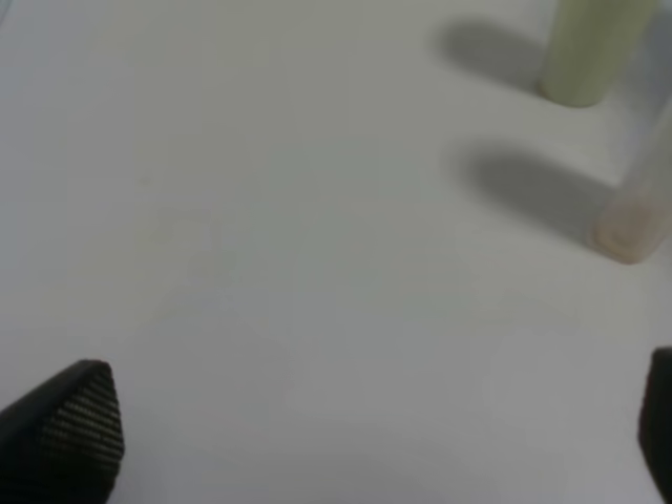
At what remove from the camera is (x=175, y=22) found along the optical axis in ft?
1.755

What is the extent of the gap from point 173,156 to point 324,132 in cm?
10.5

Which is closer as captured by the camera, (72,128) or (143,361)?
(143,361)

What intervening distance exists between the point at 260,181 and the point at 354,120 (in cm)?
8.9

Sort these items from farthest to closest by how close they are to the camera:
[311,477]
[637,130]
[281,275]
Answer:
[637,130], [281,275], [311,477]

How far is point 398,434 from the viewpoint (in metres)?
0.307

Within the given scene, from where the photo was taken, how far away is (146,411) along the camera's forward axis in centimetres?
31.1

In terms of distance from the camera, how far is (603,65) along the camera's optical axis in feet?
1.430

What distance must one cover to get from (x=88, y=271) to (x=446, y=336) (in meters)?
0.204

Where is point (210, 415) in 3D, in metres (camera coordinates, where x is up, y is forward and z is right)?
(-0.081, 0.311, -0.060)

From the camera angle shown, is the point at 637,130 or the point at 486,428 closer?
the point at 486,428

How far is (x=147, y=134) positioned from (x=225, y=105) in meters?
0.060

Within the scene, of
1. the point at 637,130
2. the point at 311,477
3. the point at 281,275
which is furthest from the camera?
the point at 637,130

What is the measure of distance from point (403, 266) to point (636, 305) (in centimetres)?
13.1

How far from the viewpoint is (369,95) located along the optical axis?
478 millimetres

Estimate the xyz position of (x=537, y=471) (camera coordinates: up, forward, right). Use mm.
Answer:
(-103, 297, 93)

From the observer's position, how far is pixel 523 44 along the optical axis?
0.525 meters

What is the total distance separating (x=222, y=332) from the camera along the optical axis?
0.341 metres

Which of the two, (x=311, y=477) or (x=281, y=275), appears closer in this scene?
(x=311, y=477)

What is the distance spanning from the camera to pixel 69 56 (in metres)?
0.499

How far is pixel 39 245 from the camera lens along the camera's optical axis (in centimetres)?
37.7

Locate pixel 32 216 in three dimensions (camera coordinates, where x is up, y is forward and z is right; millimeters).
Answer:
(19, 391, -184)

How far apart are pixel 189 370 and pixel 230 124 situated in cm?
19.6
